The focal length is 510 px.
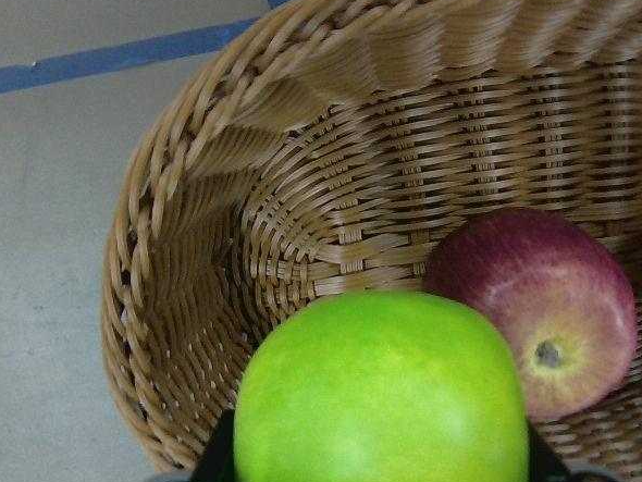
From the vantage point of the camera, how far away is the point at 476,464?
4.54 inches

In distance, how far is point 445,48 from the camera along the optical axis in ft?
0.61

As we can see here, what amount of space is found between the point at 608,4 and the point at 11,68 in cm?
23.2

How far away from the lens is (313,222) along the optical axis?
8.96 inches

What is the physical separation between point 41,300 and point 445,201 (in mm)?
196

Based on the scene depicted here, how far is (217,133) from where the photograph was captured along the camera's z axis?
15.8 cm

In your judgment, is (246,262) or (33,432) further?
(33,432)

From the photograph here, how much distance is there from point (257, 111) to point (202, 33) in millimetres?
68

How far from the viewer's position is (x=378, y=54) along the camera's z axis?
0.18 meters

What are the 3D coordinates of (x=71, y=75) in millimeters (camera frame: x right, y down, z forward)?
(-105, -69, 214)

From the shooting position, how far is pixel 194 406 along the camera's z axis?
204 millimetres

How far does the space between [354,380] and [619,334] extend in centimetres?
11.1

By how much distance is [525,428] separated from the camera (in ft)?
0.42

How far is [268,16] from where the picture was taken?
0.15 meters

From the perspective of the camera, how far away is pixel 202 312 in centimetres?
21.8

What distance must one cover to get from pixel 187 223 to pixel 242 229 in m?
0.04

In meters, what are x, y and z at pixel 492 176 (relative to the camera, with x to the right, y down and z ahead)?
(0.077, -0.029, 0.225)

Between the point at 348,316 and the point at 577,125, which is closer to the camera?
the point at 348,316

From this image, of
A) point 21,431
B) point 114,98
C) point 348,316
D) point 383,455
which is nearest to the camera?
point 383,455

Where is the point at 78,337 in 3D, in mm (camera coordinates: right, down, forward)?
(-119, 48, 250)

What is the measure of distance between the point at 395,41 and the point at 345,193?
0.07 m

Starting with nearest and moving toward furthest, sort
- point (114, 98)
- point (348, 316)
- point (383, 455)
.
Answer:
point (383, 455) < point (348, 316) < point (114, 98)

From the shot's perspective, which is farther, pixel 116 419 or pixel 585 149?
pixel 116 419
